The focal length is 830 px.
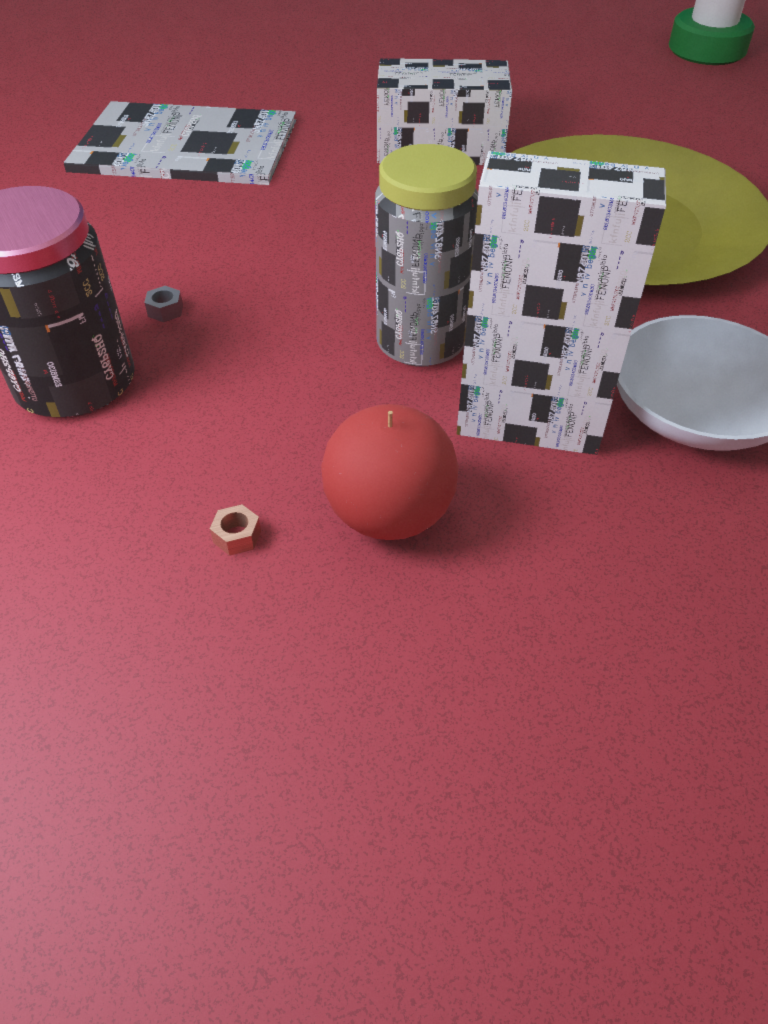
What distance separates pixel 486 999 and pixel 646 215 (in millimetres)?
372

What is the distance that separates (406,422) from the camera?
465 mm

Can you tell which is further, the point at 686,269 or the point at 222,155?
the point at 222,155

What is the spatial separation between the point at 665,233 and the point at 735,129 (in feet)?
0.782

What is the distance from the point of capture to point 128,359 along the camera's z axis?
58.3 cm

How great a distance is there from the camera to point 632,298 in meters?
0.459

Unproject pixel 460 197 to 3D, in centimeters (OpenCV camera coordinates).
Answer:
(4.7, -19.5, 51.4)

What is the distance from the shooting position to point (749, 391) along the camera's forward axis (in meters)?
0.582

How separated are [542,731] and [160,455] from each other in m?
0.302

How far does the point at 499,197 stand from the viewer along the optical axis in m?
0.431

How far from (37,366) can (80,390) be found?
0.104ft

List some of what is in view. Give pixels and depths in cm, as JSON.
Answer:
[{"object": "box", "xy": [443, 105], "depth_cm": 76.7}, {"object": "nut", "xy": [231, 521], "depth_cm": 50.6}]

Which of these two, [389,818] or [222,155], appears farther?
[222,155]

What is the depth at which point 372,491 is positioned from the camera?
0.453 metres

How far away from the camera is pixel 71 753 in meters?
0.415

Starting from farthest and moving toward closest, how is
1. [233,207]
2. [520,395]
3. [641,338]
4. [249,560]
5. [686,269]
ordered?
[233,207]
[686,269]
[641,338]
[520,395]
[249,560]

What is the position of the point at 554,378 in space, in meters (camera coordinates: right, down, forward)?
(0.105, -0.082, 0.511)

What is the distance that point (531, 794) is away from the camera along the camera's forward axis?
401 millimetres
